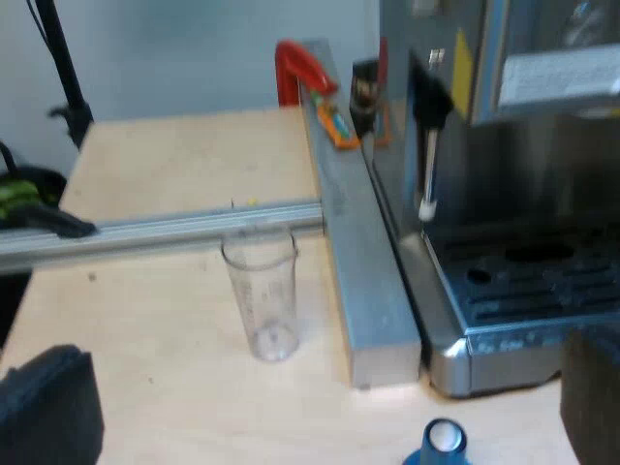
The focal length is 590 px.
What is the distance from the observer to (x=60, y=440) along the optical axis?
3.97 inches

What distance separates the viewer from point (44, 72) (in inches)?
45.03

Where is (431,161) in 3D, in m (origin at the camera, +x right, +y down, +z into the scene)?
(0.086, -0.065, 0.444)

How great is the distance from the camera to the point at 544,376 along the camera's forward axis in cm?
42.6

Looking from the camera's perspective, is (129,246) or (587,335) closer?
(587,335)

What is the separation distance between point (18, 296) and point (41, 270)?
3.1 cm

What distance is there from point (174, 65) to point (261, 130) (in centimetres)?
40.9

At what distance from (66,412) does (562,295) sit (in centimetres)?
40.2

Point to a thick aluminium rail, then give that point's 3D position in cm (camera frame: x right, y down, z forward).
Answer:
(354,252), at (3.0, 0.4, 49.3)

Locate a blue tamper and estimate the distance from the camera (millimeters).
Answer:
(444, 442), 341 millimeters

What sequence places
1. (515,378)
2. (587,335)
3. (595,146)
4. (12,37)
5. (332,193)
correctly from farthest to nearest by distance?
(12,37) → (332,193) → (595,146) → (515,378) → (587,335)

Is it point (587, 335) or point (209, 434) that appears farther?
point (209, 434)

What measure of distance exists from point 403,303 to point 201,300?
0.619ft

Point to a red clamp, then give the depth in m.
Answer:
(299, 68), 0.732 m

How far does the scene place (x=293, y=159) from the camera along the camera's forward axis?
0.693 m

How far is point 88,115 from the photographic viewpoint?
0.968 meters

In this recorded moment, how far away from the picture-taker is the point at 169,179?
675 mm

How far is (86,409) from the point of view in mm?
111

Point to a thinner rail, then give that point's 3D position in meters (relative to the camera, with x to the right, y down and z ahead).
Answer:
[165, 231], at (-0.147, -0.016, 0.565)

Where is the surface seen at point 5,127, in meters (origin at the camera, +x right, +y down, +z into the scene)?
(-0.649, -0.249, 1.231)

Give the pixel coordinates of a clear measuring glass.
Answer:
(260, 295)

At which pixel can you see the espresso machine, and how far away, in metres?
(523, 126), 0.446 metres

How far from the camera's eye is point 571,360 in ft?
0.387
